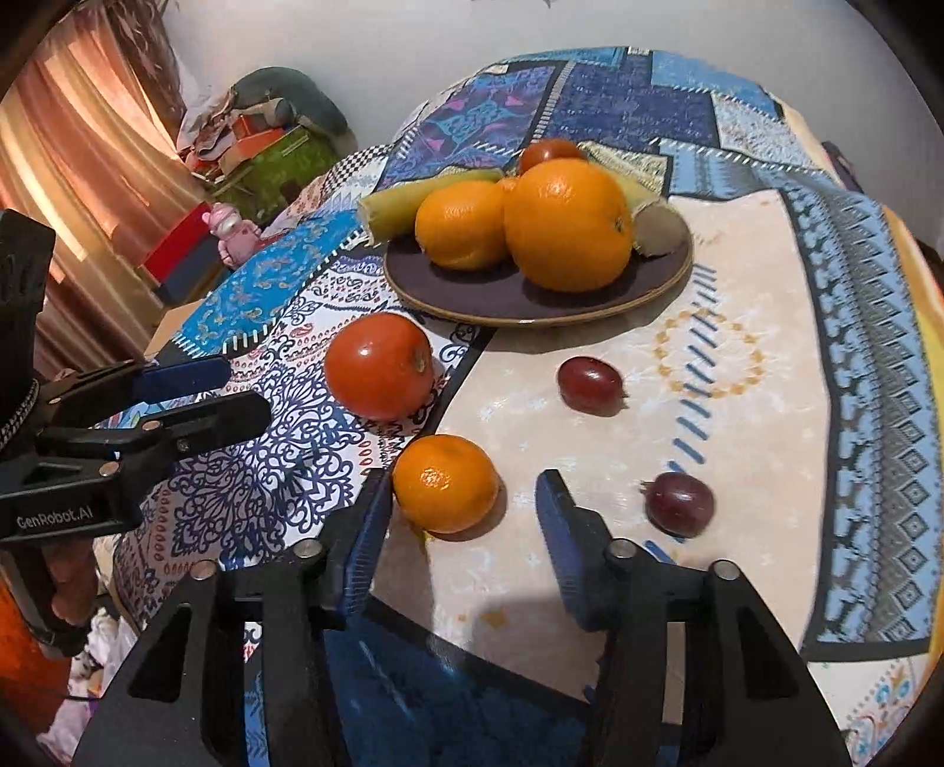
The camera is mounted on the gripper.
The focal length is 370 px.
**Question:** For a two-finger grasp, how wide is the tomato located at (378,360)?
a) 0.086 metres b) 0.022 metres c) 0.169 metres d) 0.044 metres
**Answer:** d

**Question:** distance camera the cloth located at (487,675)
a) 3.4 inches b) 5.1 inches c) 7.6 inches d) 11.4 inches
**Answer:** a

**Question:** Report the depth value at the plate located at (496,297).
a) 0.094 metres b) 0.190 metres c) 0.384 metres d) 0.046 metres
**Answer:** b

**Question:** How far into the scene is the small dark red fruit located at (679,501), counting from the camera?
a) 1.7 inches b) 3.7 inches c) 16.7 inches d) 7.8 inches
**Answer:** b

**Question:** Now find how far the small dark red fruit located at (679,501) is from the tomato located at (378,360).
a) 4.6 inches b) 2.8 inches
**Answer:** a

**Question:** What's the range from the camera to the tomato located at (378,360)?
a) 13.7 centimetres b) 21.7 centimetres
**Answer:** a

